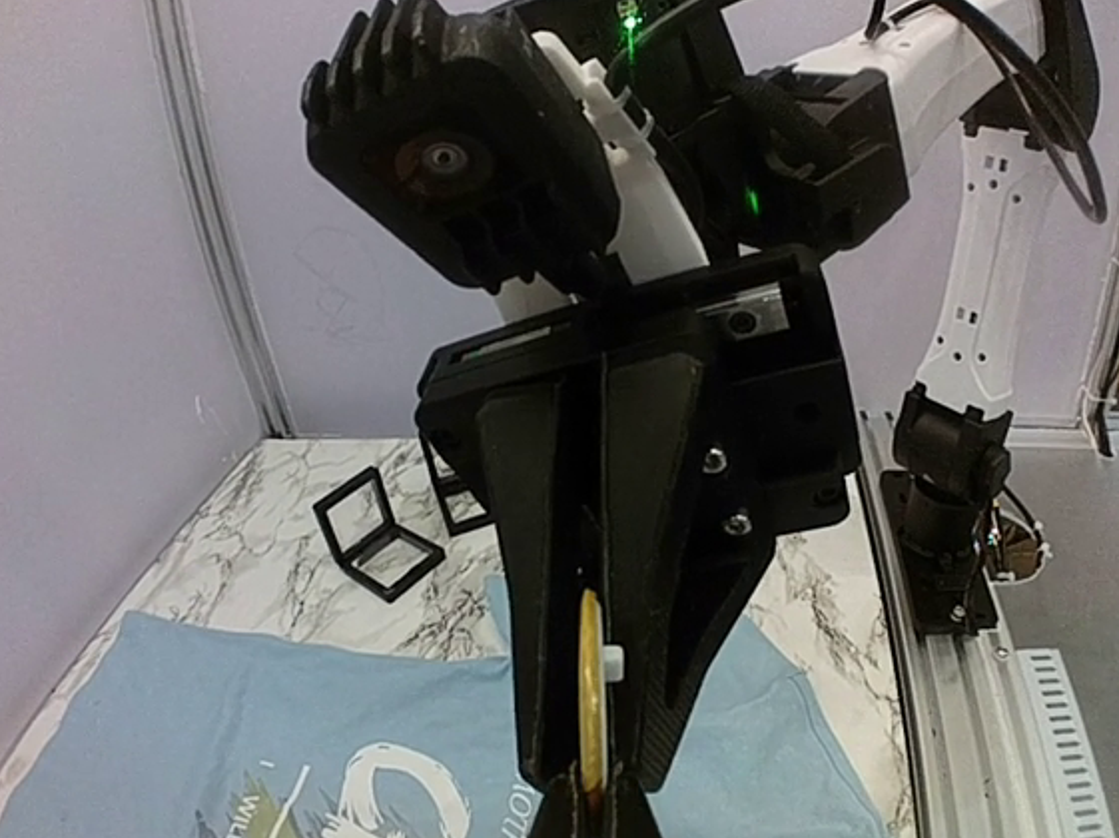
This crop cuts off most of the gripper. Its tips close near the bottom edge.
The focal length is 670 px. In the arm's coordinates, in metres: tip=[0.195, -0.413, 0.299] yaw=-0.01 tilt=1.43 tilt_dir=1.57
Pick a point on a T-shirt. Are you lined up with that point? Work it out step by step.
T-shirt: pixel (226, 775)
Going straight down, the gripper lands: below the image
Gap right in the image ≈ -0.292 m
Gap up in the image ≈ 0.161 m
Image right, in the arm's axes = (cos(yaw), sin(yaw)) = (cos(-0.01), sin(-0.01)) = (1.000, -0.010)
Image up, in the arm's axes = (-sin(yaw), cos(yaw)) = (0.010, 1.000)
Move = gap right × image right + gap up × image up = -0.292 × (1.000, -0.010) + 0.161 × (0.010, 1.000) = (-0.290, 0.164) m
New position = tip + move = (0.195, -0.413) + (-0.290, 0.164) = (-0.095, -0.249) m
Distance to move = √((-0.290)² + 0.164²) = 0.333 m
Lined up (within 0.02 m)? 0.333 ≥ 0.02, so no
